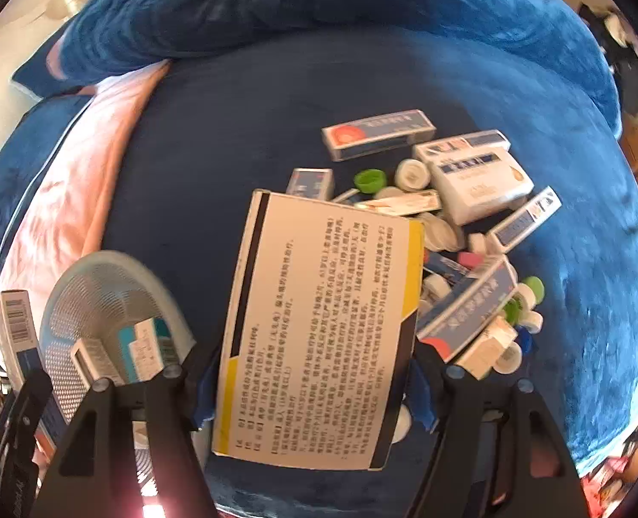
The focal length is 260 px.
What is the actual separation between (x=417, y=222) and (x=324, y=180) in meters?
0.167

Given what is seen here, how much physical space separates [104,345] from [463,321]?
387 millimetres

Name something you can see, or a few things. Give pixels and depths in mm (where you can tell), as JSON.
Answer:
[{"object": "blue bedspread", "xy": [549, 112]}, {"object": "wide white box", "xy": [318, 334], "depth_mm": 84}, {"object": "basket", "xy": [113, 270], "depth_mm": 203}]

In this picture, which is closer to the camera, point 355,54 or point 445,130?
point 445,130

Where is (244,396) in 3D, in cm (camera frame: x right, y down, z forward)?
(-2.5, 4.7, 7.8)

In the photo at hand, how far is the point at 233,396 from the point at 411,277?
0.248ft

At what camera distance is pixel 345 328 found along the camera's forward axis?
0.281 ft

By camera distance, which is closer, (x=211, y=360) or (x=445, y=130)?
(x=211, y=360)

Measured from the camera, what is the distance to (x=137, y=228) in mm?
288

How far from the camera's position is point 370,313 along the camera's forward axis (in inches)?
3.44

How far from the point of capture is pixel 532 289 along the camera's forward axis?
0.202 metres

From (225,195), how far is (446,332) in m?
0.267

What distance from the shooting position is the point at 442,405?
0.212 feet

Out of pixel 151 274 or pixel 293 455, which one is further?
pixel 151 274

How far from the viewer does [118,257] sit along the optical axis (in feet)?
0.625

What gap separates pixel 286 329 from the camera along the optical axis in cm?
8.4

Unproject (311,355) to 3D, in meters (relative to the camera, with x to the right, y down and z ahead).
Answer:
(-0.002, 0.032, 0.083)

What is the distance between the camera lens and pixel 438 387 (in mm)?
69
